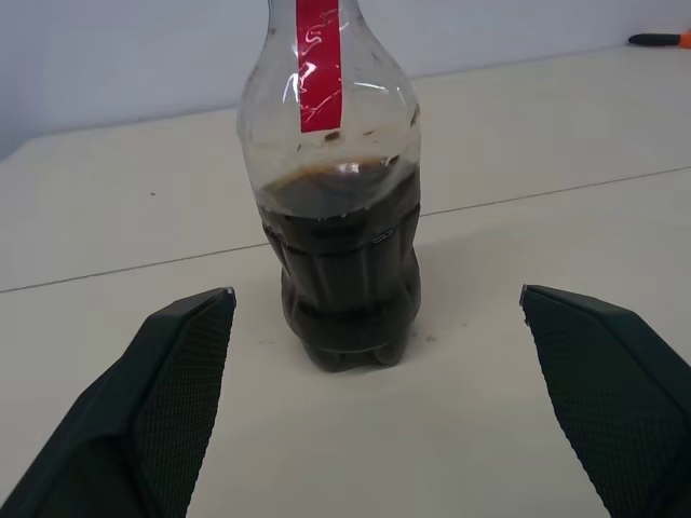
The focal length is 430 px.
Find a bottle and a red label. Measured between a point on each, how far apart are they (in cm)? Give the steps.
Bottle: pixel (329, 113), depth ~ 12.6 cm
Red label: pixel (320, 80), depth ~ 12.2 cm
Gap in the image plane ~ 0.9 cm
Depth gap = 12.6 - 12.2 = 0.4 cm
Straight-line distance = sqrt(gap in the image plane**2 + depth gap**2) = sqrt(0.9**2 + 0.4**2) = 1.0 cm
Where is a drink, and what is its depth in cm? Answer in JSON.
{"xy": [370, 243], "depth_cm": 14.4}
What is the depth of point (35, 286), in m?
0.291
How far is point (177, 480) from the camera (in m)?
0.068
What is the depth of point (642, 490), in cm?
6.3
